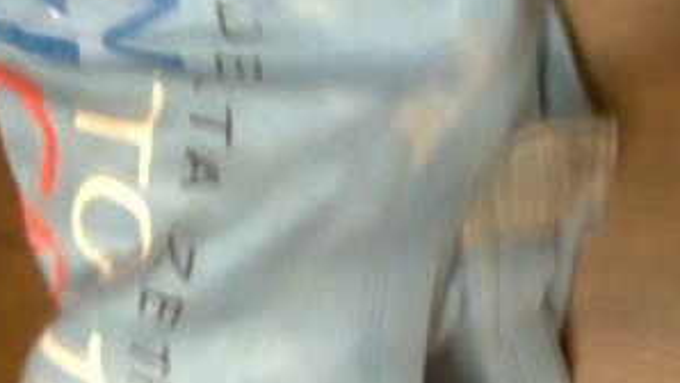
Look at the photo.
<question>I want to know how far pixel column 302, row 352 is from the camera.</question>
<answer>22.5cm</answer>
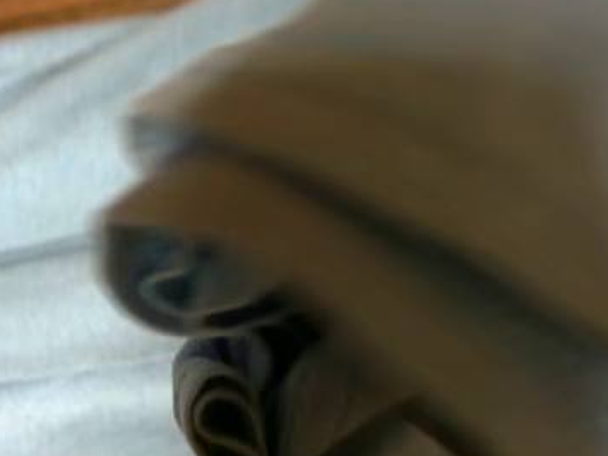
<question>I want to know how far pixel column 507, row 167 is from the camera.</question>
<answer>15.2cm</answer>
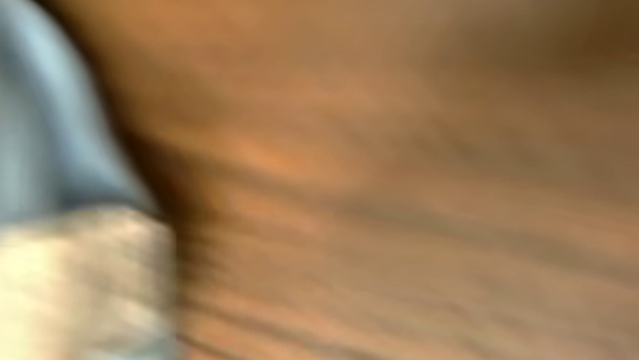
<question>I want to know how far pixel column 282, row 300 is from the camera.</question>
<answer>15.2cm</answer>
